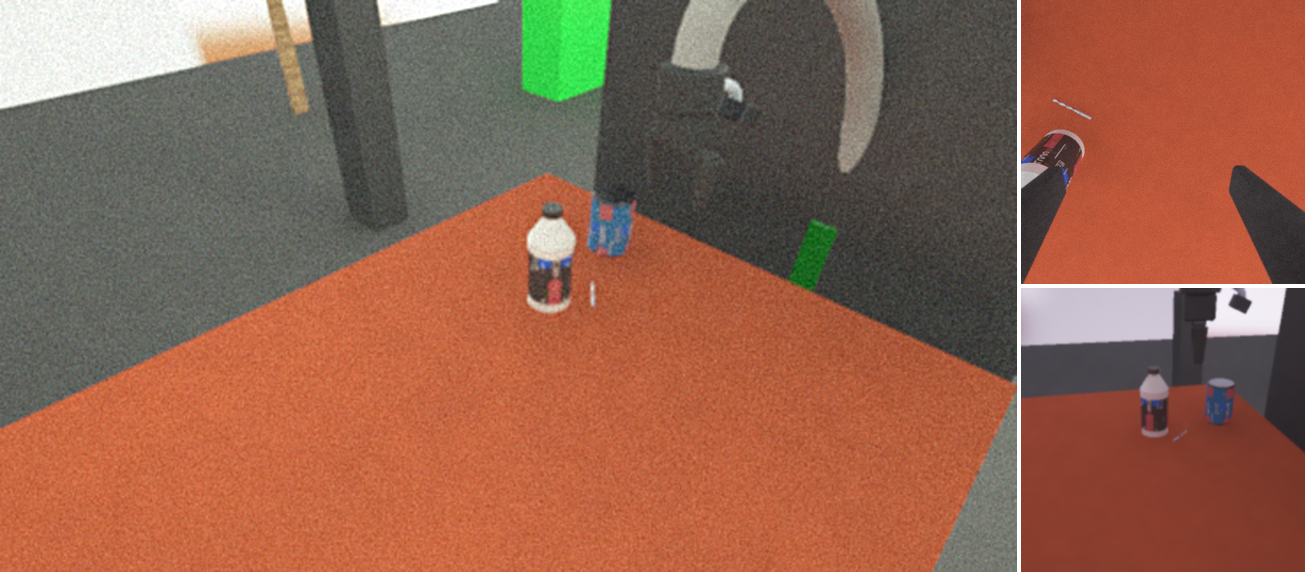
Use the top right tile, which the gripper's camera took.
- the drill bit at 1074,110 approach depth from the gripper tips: 9 inches
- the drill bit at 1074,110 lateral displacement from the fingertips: left by 4 inches
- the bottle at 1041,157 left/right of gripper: left
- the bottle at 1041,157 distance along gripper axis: 5 inches
